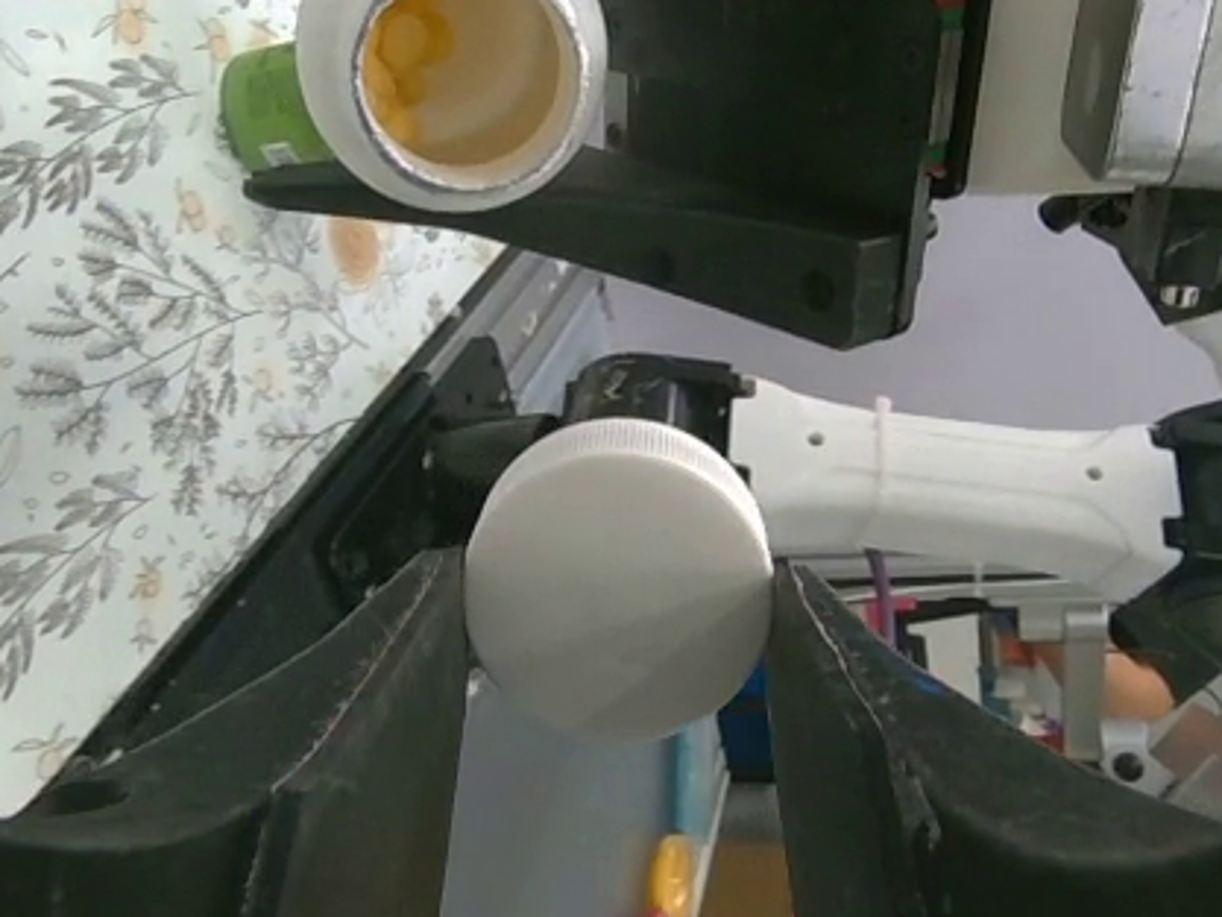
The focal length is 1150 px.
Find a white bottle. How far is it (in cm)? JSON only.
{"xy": [452, 24], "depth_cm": 18.4}
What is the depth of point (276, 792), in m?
0.07
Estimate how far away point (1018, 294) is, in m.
0.73
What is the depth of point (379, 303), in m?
0.52
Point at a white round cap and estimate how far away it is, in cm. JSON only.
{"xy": [622, 572], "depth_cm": 13.9}
